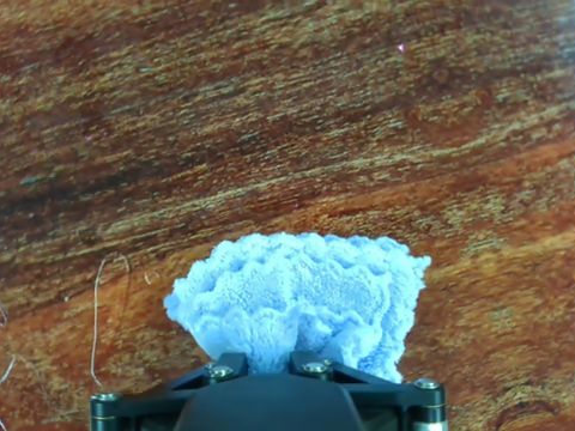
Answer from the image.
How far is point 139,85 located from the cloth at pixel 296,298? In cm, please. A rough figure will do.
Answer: 15 centimetres.
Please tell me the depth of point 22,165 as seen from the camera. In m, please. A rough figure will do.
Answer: 0.27 metres.
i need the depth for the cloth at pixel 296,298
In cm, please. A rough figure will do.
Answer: 19 centimetres.
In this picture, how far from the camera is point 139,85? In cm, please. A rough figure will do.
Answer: 28 centimetres.
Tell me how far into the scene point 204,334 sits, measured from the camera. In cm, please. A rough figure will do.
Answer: 18 centimetres.
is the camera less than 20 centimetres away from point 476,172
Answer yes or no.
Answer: No.
